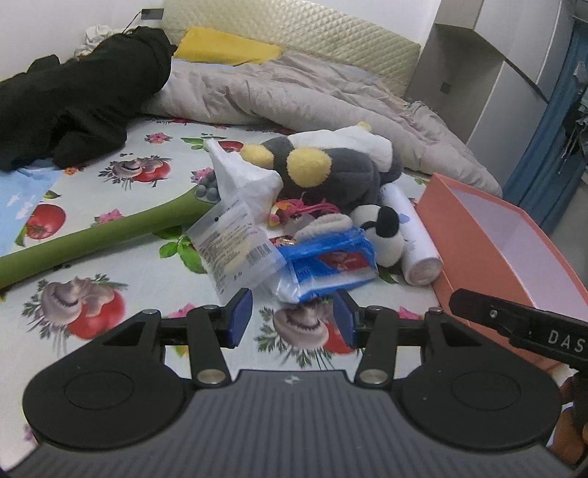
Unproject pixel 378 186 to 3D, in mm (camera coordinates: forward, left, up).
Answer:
(453, -147, 76)

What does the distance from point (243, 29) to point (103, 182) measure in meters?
1.65

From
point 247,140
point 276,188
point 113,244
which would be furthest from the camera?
point 247,140

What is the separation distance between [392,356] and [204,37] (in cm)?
183.8

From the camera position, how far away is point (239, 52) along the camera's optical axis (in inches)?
53.62

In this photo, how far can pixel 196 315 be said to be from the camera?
9.4cm

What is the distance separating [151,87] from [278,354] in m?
0.57

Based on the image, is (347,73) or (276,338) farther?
(347,73)

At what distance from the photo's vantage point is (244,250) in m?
0.27

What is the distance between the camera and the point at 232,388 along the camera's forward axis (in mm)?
55

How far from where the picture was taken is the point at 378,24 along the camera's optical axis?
1.50 metres

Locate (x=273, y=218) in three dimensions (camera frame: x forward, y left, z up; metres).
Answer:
(0.353, 0.026, 0.015)

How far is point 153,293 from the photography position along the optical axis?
247 mm

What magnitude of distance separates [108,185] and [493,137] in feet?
7.61

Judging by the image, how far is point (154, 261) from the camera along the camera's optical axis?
0.28 meters

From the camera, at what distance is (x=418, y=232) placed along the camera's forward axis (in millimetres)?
373

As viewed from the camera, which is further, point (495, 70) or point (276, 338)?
point (495, 70)

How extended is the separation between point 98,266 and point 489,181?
3.715 feet

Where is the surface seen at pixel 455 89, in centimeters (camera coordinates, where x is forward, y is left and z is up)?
(173.4, -132.1, 114.8)

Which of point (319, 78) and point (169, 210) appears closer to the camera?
point (169, 210)

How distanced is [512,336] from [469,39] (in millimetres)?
2192

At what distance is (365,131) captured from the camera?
47.0cm

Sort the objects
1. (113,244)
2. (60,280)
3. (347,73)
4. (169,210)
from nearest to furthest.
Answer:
(60,280) → (113,244) → (169,210) → (347,73)
